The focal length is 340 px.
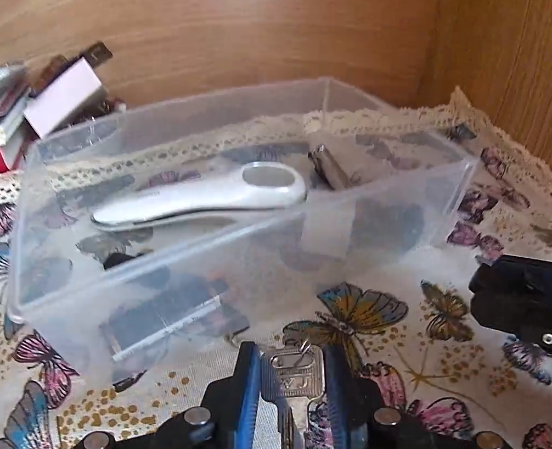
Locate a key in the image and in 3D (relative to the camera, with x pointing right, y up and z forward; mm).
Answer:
(293, 407), at (6, -61, 102)

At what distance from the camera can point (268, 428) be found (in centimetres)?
13.2

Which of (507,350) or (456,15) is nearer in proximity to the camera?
(507,350)

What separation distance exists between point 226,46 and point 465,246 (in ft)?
1.027

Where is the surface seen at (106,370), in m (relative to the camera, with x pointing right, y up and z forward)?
(-0.082, -0.066, 0.135)

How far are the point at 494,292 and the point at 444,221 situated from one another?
0.358 ft

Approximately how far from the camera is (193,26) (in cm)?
31.0

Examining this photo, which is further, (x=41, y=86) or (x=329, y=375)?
(x=41, y=86)

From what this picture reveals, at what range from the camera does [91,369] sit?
0.422 feet

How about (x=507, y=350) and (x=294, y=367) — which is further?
(x=507, y=350)

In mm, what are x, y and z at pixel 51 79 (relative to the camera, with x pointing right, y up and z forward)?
(-190, 129, 222)

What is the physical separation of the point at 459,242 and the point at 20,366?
31.5 centimetres

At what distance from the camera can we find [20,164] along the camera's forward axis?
0.232m

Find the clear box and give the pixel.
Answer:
(238,242)

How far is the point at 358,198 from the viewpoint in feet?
0.484

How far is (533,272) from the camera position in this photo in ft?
0.391

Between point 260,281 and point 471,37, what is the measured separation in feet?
1.383

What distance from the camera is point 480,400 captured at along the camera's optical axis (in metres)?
0.139

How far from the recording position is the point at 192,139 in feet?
0.976
